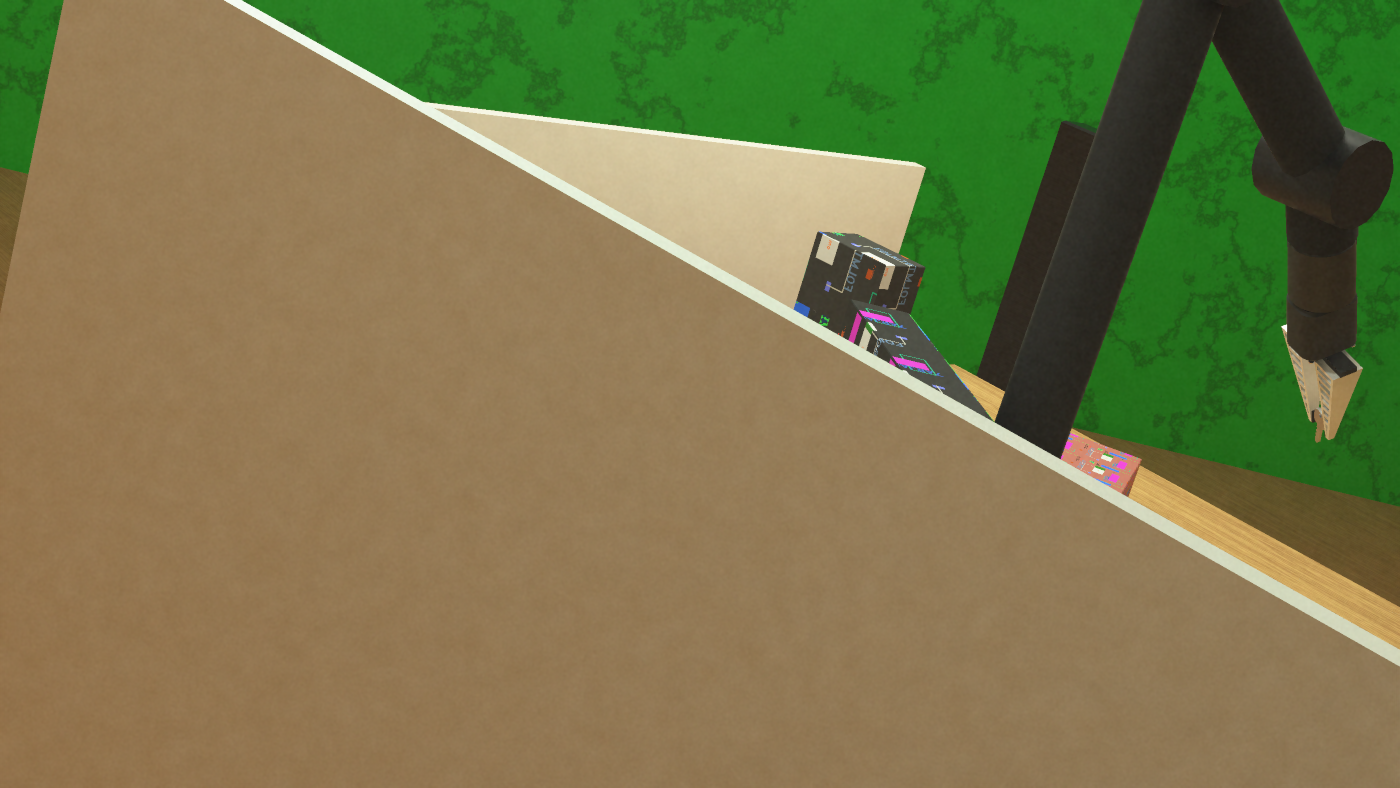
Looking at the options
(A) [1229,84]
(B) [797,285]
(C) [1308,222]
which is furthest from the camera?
(A) [1229,84]

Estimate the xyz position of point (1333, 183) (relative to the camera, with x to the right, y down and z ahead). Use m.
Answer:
(0.520, -0.173, 1.860)

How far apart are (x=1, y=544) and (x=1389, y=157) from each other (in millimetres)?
1206

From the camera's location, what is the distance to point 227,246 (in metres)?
1.645

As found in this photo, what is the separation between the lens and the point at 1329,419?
2072 mm

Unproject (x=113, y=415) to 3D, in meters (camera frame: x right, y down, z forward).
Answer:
(-0.457, 0.017, 1.764)

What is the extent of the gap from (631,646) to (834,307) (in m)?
1.086

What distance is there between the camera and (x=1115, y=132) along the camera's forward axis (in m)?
1.768

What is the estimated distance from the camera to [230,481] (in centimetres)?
163.8

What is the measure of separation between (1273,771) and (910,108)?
420.6 cm

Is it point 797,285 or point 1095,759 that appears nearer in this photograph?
point 1095,759

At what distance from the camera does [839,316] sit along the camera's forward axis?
235.5 cm

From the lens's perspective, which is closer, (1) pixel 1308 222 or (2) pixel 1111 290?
(2) pixel 1111 290

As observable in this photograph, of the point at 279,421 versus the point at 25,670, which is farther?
the point at 25,670

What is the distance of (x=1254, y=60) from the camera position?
5.885 feet

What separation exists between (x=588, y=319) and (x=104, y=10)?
0.647 meters

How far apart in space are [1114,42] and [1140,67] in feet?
11.382

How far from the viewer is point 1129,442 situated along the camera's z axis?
5435 mm

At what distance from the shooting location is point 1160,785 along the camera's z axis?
1044 mm

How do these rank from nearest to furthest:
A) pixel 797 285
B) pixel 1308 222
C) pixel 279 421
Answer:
pixel 279 421
pixel 1308 222
pixel 797 285

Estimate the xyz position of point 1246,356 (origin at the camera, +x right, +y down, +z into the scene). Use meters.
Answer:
(1.305, -0.090, 5.411)

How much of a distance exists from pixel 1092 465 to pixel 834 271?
1.098ft

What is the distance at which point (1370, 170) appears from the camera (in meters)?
1.883
